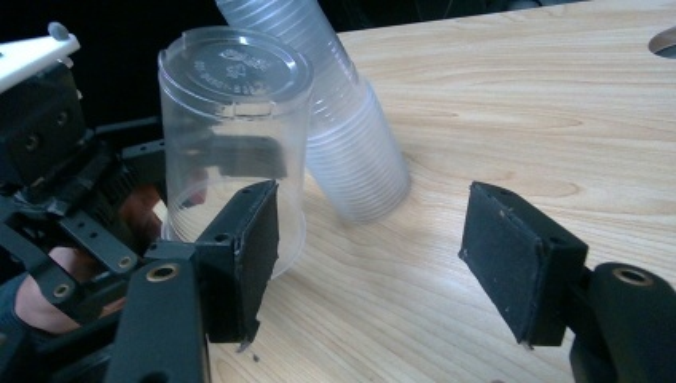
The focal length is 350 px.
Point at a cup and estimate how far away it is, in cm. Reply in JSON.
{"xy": [235, 77], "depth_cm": 11.8}
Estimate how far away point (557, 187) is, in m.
0.227
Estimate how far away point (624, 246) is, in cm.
18.6
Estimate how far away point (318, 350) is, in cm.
22.3
